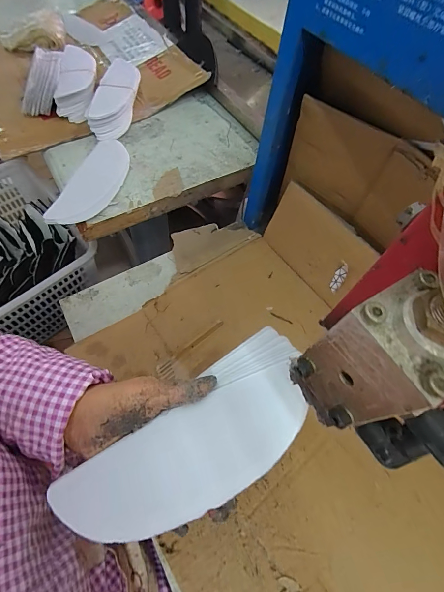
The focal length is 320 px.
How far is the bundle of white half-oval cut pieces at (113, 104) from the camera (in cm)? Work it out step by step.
Edges: (129, 62), (100, 141)
Physical span ≈ 18.1 cm
Span in the image = √((129 - 100)² + (141 - 62)²) = 84 px
Depth = focal length · physical span / span in the image = 320 · 18.1 / 84 = 69.0 cm
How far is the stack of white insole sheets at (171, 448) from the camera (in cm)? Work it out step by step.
Edges: (64, 525), (298, 352)
Physical span ≈ 22.9 cm
Span in the image = √((298 - 64)² + (525 - 352)²) = 291 px
Depth = focal length · physical span / span in the image = 320 · 22.9 / 291 = 25.2 cm
